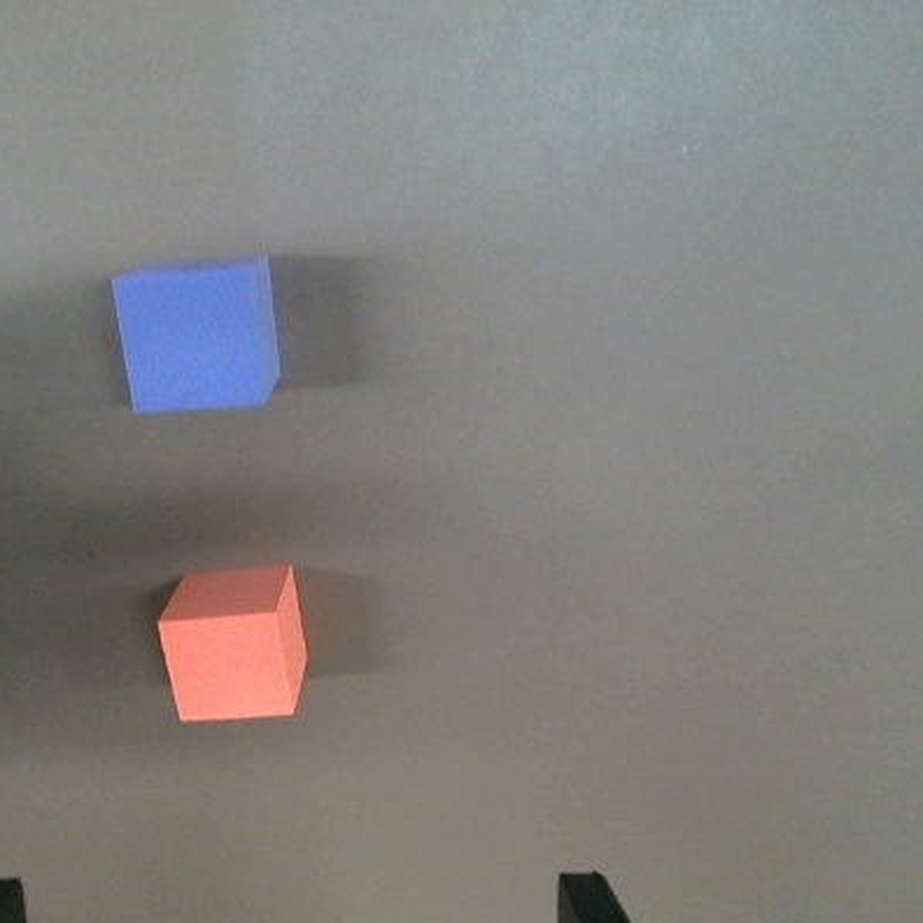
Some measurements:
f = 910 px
Query: Which side of the image centre has room free of the blue block near (199, 339), right or left?
1: right
2: left
Result: 1
Query: Measuring the gap starting at the gripper and ending at the blue block near (199, 339), which direction would the ruler point, from the camera's view, left or right?
1: right
2: left
Result: 2
